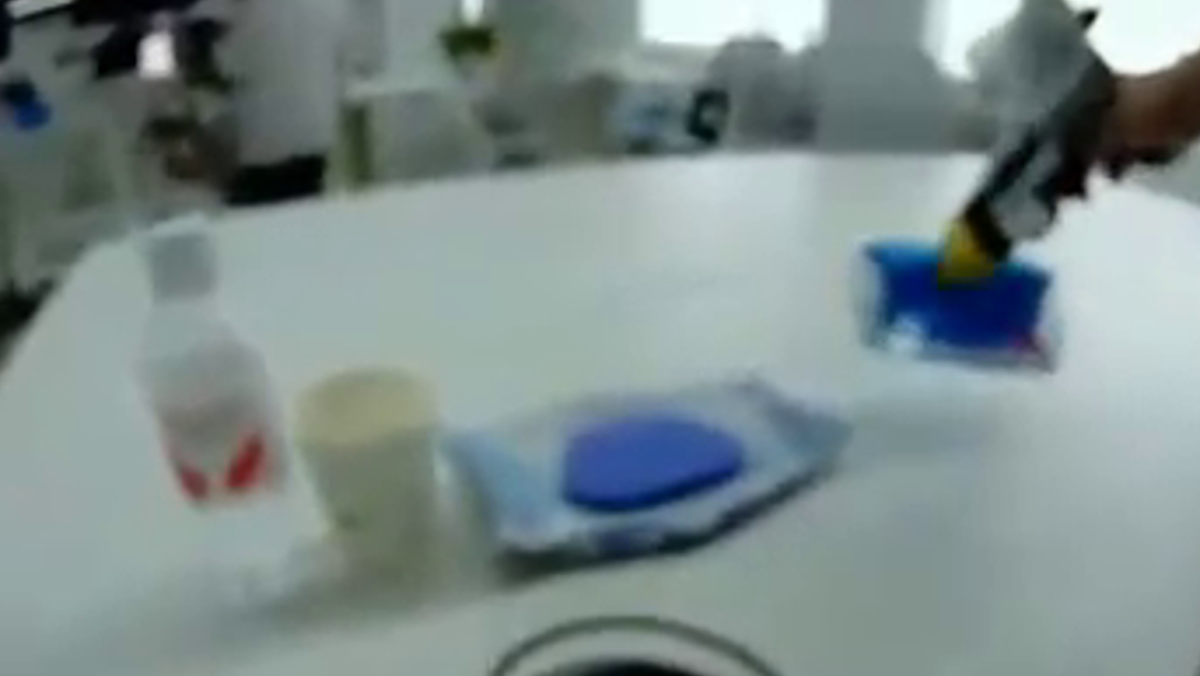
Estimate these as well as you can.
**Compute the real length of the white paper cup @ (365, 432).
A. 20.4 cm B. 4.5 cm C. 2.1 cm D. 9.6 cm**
D. 9.6 cm

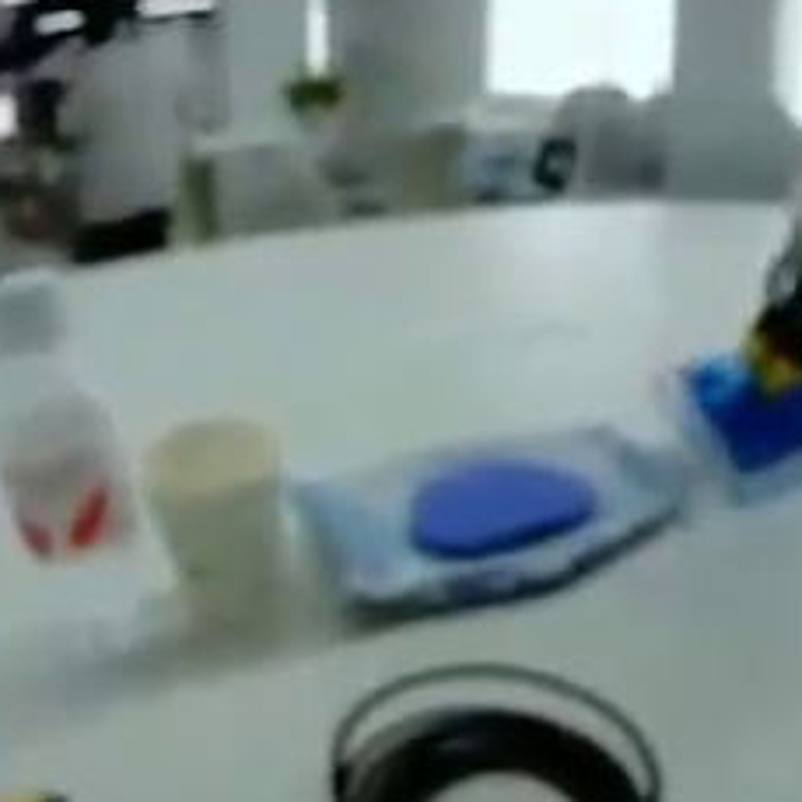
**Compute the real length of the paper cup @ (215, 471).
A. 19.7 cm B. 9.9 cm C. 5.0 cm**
B. 9.9 cm

